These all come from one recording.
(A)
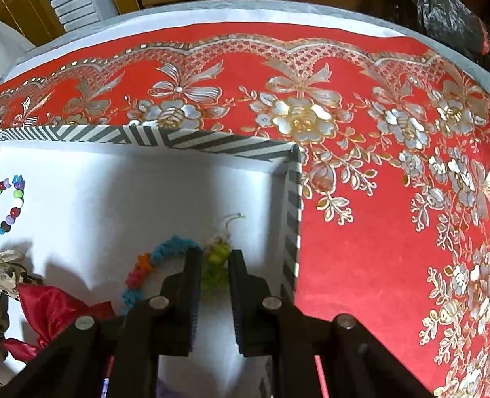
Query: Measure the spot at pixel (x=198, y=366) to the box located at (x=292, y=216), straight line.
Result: 0.102 m
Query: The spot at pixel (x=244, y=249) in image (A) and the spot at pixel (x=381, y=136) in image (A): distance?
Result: 0.149 m
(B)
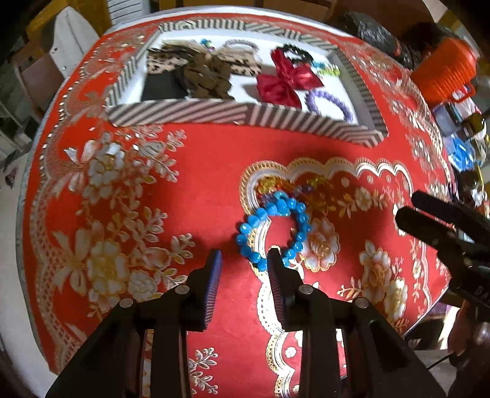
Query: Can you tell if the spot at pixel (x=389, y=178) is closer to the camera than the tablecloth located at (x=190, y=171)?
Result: nope
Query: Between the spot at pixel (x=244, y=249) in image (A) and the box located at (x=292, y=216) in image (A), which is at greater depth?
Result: the spot at pixel (x=244, y=249) in image (A)
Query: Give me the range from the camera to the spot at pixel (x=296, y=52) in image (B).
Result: 0.241 m
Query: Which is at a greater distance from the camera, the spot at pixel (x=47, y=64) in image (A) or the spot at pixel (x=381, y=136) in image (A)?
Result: the spot at pixel (x=47, y=64) in image (A)
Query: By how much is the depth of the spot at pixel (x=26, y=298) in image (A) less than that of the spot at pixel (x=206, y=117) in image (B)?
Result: 0.080 m
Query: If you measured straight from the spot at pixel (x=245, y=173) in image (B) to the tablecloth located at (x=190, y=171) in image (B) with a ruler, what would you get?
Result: 0.051 m
